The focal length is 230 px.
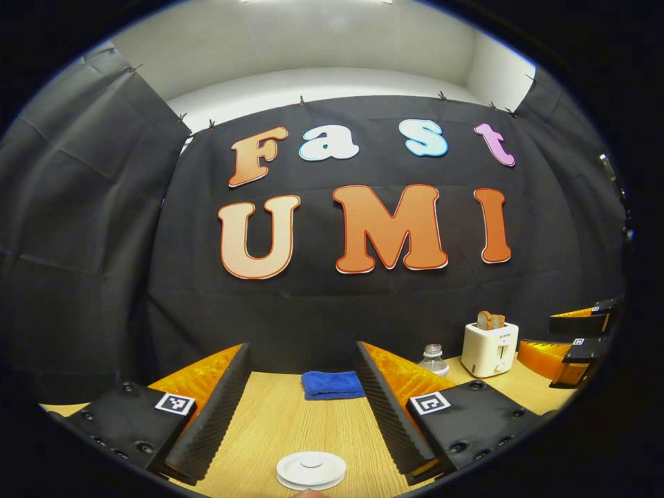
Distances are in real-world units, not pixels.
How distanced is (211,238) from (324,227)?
445 mm

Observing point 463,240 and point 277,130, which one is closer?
point 463,240

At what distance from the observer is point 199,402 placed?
2.15 inches

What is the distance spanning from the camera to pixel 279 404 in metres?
0.433

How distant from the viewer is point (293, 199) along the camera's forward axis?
2.561ft

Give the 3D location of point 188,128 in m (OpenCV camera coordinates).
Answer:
(-0.858, -0.873, 0.972)

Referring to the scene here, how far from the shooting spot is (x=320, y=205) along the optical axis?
766mm

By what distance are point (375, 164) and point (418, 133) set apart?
11.99 inches

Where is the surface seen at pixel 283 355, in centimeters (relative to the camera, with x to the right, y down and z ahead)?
(-15.7, 41.7, 67.0)

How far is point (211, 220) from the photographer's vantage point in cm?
79.4

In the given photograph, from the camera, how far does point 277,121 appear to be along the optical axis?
2.981 feet

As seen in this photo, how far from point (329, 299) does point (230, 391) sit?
626 millimetres

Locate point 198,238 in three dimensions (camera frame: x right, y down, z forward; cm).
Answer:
(-53.4, -5.2, 77.6)

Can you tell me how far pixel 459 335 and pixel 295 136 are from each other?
1.121 metres

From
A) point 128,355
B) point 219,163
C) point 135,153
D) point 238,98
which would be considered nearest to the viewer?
point 128,355

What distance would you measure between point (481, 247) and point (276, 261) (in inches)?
29.50

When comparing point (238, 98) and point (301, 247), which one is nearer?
point (301, 247)

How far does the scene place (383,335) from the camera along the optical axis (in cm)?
66.2

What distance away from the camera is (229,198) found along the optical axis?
2.694 ft

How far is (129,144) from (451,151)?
137.2 cm

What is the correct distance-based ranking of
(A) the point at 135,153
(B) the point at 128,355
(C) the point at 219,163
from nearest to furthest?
(B) the point at 128,355, (A) the point at 135,153, (C) the point at 219,163

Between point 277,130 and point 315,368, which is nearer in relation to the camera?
point 315,368

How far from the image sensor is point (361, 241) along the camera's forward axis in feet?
2.354
